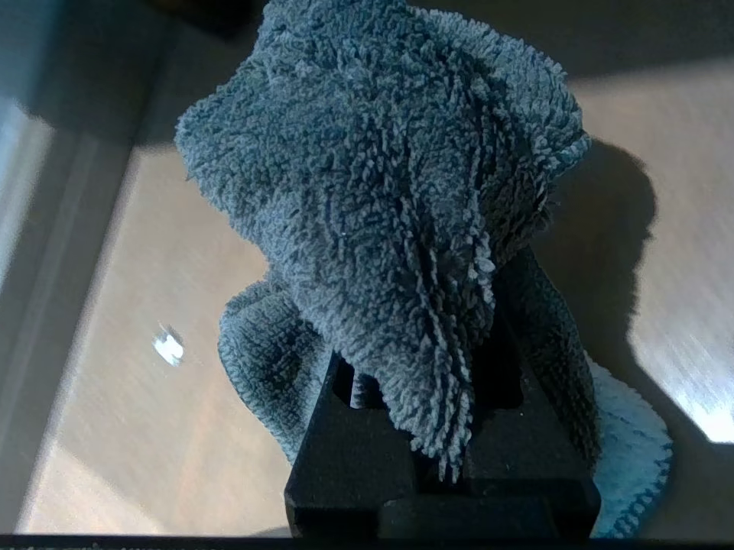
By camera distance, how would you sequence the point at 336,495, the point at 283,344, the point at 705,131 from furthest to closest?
the point at 705,131
the point at 283,344
the point at 336,495

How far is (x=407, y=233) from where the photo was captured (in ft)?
0.286

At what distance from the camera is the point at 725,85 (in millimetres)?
167

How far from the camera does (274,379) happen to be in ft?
0.402

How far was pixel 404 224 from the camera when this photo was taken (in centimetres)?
8.7

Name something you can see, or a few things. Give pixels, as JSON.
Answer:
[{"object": "cloth", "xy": [379, 190]}]

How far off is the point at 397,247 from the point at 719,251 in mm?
130

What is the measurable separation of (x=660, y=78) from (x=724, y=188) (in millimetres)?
47

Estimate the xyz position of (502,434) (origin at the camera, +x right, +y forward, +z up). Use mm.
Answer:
(21, 78, -25)

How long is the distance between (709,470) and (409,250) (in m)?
0.132

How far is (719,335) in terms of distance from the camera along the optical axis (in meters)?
0.154

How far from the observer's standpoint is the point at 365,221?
0.086m

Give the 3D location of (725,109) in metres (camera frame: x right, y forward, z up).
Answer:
(0.120, 0.166, 0.055)

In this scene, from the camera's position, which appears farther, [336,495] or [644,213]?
[644,213]

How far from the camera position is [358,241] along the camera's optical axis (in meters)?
0.086

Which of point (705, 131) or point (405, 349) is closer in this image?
point (405, 349)

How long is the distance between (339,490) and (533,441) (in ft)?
0.100

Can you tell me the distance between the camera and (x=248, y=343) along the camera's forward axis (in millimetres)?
120
